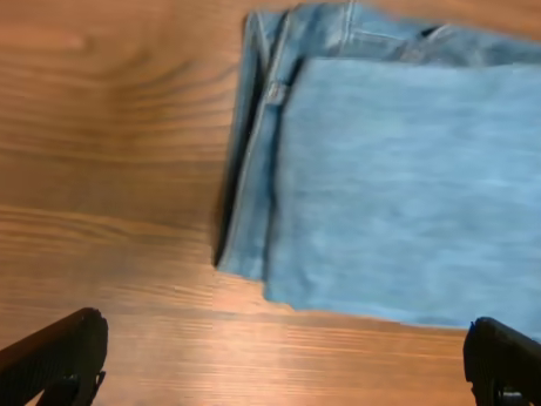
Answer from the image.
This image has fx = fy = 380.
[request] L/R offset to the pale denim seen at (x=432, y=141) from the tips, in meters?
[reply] 0.107 m to the right
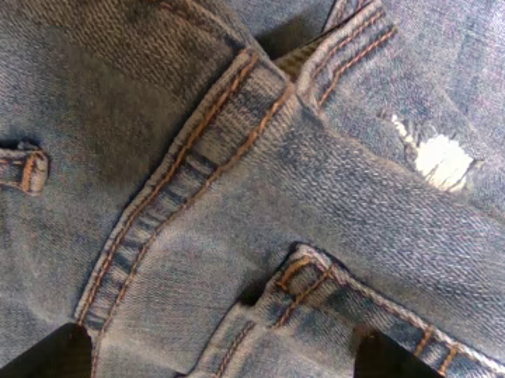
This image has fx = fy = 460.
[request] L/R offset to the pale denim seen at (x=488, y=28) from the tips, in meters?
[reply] 0.094 m to the right
